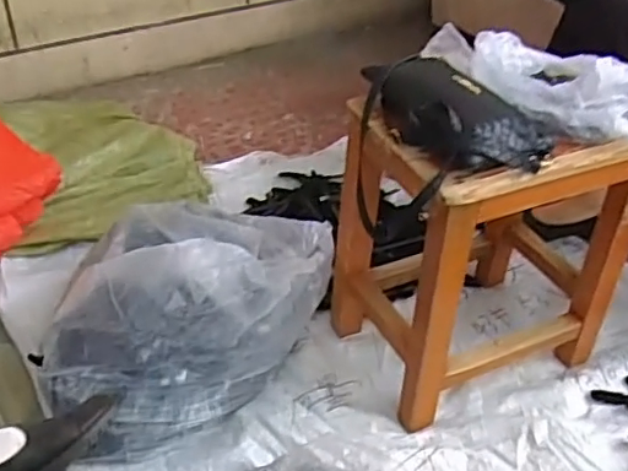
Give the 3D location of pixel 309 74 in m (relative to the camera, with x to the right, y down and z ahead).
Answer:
(-0.011, -0.388, 1.679)

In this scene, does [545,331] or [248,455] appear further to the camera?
[545,331]

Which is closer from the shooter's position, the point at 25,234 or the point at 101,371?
the point at 101,371

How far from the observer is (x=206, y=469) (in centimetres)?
84.2

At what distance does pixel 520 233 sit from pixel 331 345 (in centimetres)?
33.5

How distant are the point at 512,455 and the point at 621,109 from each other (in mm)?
435

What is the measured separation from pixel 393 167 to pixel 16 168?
0.679 meters

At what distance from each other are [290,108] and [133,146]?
383mm

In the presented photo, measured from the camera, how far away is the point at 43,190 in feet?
3.717

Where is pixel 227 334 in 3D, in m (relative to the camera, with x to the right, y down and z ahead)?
(-0.107, 0.122, 0.858)

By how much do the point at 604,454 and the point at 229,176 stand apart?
0.795 meters

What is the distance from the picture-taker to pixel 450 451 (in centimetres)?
87.6

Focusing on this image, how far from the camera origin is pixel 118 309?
84.2cm

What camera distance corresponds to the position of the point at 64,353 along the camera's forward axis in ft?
2.816

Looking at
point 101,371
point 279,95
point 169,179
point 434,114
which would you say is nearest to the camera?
point 434,114

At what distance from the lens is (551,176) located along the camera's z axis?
752 mm

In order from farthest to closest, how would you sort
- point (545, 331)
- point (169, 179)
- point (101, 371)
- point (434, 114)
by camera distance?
1. point (169, 179)
2. point (545, 331)
3. point (101, 371)
4. point (434, 114)

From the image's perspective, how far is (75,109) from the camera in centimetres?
158.9

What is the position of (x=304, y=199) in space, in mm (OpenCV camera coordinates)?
(-17, -65, 1263)

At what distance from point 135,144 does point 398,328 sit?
73.3 cm

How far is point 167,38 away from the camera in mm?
1675

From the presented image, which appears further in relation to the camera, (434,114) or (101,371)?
(101,371)

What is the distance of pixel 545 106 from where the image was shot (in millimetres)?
777
